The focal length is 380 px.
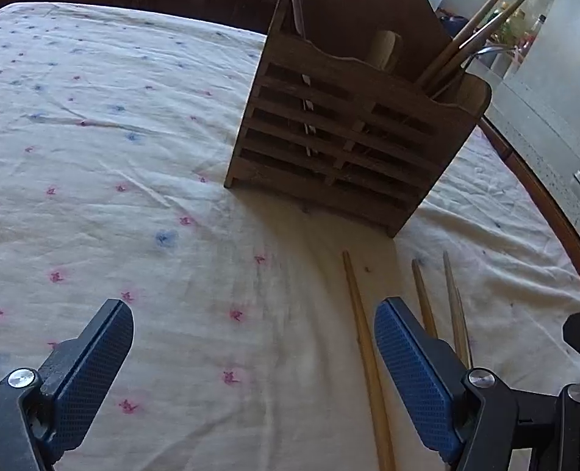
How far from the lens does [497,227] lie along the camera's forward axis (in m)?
0.38

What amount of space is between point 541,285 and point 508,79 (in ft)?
2.60

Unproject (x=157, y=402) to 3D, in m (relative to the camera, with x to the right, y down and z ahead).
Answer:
(-0.057, 0.076, 0.149)

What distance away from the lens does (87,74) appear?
11.54 inches

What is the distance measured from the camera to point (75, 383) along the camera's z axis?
0.07 metres

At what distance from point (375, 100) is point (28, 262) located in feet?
0.71

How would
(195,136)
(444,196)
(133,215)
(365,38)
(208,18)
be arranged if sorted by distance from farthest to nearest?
(208,18), (444,196), (195,136), (365,38), (133,215)

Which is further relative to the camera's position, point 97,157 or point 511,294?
point 511,294

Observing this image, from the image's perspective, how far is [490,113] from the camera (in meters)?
0.58

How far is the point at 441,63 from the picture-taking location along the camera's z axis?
0.24m

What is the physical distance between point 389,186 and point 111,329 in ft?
0.70

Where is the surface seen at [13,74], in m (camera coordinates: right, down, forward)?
(-0.254, -0.146, 0.255)

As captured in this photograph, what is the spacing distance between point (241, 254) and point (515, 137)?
53.7cm

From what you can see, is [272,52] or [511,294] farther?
[511,294]

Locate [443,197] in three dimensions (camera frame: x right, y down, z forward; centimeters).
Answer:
(16.1, -3.6, 36.9)

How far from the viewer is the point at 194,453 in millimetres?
140

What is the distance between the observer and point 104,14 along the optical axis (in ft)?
1.28

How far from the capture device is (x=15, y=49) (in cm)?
28.3

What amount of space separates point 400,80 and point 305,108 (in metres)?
0.06

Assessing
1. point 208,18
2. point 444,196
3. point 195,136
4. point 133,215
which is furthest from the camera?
point 208,18

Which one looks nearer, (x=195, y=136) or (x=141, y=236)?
(x=141, y=236)

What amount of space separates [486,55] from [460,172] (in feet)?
2.70

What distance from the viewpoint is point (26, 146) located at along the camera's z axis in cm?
21.0
